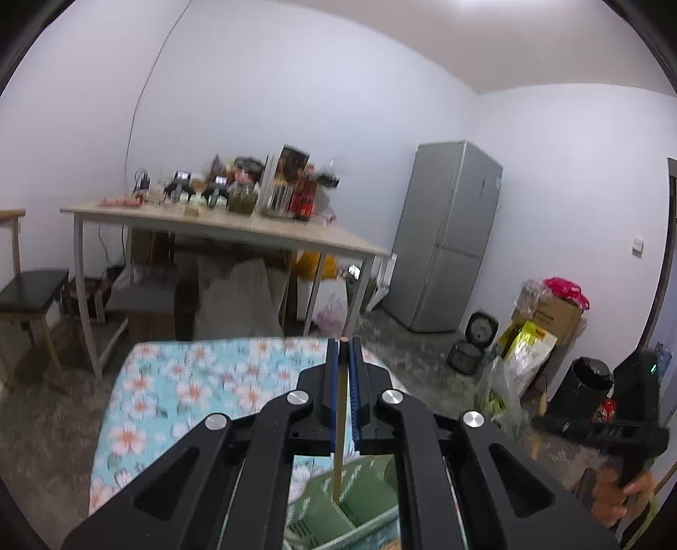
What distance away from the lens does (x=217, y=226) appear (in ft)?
2.280

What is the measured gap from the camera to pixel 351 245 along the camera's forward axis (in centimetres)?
88.1

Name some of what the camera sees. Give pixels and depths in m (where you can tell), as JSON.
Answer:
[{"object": "wooden table", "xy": [220, 226], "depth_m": 0.700}, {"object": "green utensil holder", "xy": [339, 508]}, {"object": "grey fridge", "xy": [444, 241], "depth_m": 1.811}, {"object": "wooden chopstick", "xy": [337, 444]}, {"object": "dark stool", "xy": [30, 292]}]

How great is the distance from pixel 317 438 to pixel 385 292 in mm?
2188

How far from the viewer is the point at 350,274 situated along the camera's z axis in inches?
79.74

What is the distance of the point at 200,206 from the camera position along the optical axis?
3.226 feet

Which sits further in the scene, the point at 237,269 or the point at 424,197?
the point at 424,197

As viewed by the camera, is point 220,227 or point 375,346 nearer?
point 220,227

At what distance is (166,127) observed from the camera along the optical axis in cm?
138.8

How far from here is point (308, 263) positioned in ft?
5.799

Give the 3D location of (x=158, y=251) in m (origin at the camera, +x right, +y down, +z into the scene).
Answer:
(-1.093, -0.201, 1.299)

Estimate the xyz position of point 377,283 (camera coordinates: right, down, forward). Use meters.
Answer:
(0.336, -0.016, 2.247)

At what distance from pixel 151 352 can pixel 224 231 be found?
42.6 cm

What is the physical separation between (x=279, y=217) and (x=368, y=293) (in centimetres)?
116.0

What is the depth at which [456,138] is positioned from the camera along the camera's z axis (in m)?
2.192

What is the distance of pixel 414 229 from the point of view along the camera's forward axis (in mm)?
2095

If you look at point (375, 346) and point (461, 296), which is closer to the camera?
point (375, 346)

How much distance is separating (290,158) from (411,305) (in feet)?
4.656
